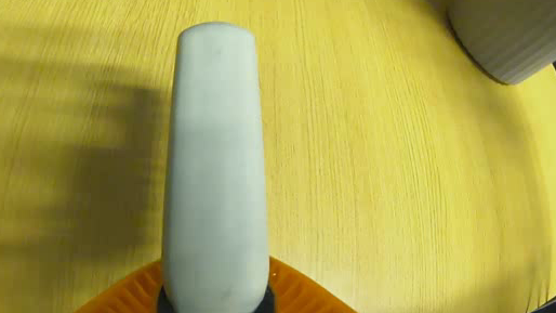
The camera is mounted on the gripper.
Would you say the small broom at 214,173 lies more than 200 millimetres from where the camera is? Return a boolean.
false

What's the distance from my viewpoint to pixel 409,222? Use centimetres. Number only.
29.1

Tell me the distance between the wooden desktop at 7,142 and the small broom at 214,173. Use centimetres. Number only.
18.7

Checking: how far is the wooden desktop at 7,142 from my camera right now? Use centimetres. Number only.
19.3

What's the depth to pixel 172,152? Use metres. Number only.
0.121

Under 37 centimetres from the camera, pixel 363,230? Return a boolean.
true

